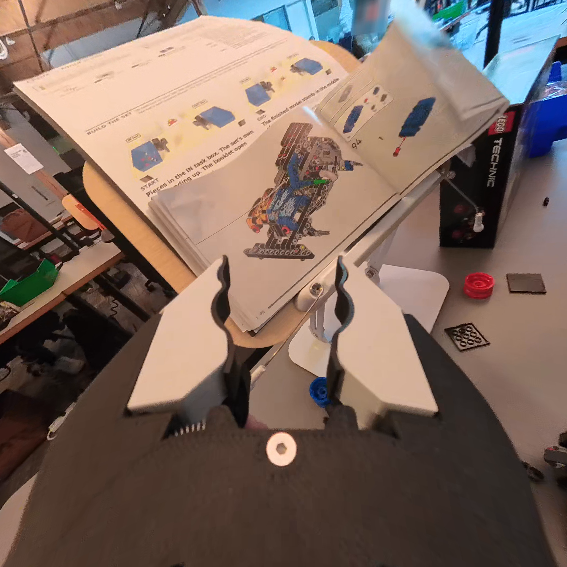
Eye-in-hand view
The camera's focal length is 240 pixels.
Operator: is the surface at 457,402 more distant from the lens than the surface at 136,195
Robot: No
Operator: At what distance from the camera does the surface at 560,1 appear?
Robot: 306.2 centimetres
Operator: So how much further back is the surface at 555,154 than the surface at 338,375, then?
Robot: 38.2 centimetres
Operator: Any idea how far the surface at 136,195 is from the surface at 338,375?
Robot: 21.1 centimetres
Operator: how far away is the surface at 464,324 from the camera in this shot
Robot: 29.7 centimetres
Operator: What is the depth value of the surface at 25,37?
Robot: 406.3 centimetres
Operator: How distant is the surface at 560,1 from the surface at 25,37?
Robot: 803.9 centimetres
